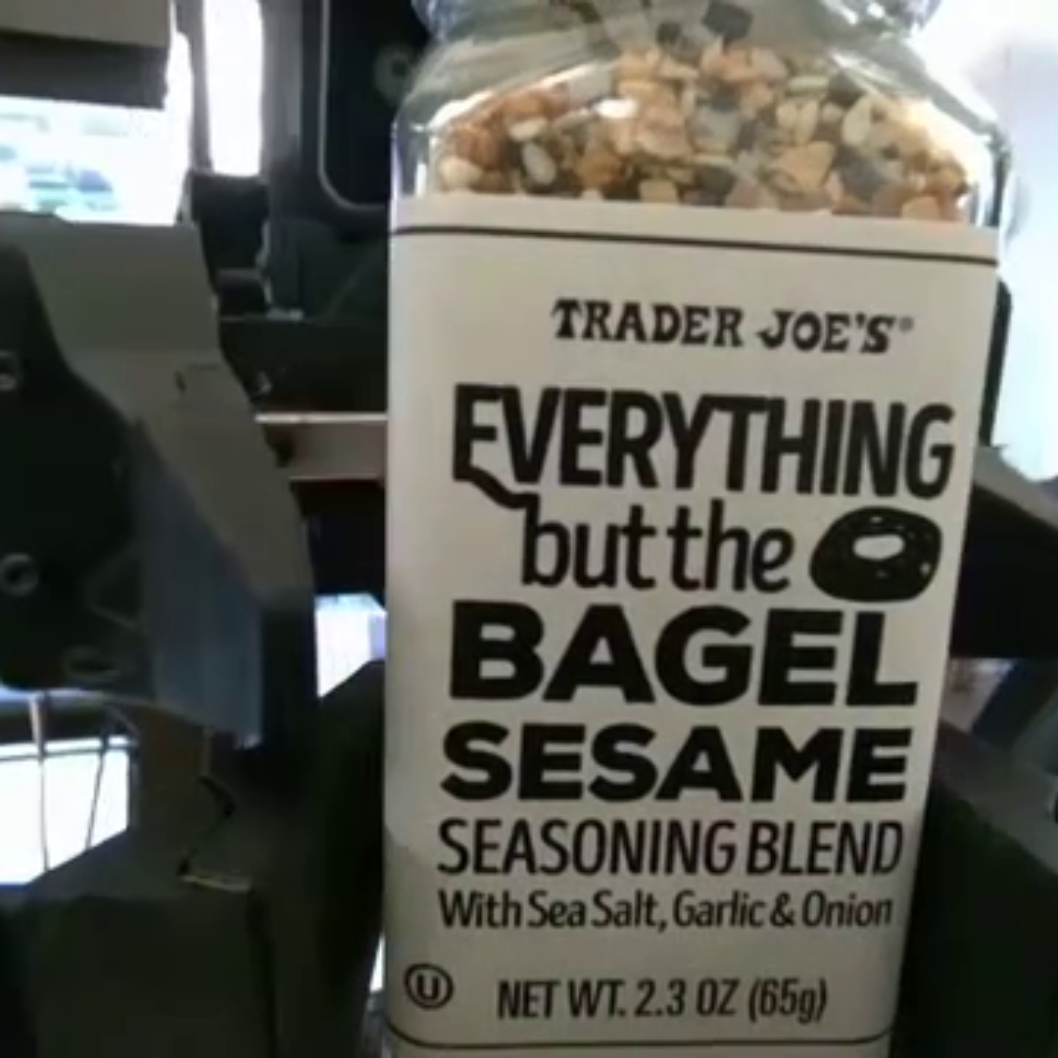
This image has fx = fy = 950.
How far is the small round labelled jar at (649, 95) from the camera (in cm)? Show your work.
True size ≈ 4.0 cm
Edge pixels: (415, 83), (982, 114)
Size in the image = √((982 - 415)² + (114 - 83)²) = 568 px
Depth = focal length · true size / size in the image = 950 · 4.0 / 568 = 6.7 cm
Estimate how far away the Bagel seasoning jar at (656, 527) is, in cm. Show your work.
True size ≈ 4.1 cm
Edge pixels: (390, 526), (963, 530)
Size in the image = √((963 - 390)² + (530 - 526)²) = 573 px
Depth = focal length · true size / size in the image = 950 · 4.1 / 573 = 6.8 cm
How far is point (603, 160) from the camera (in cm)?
6.2
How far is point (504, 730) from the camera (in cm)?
6.9
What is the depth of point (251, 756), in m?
0.076
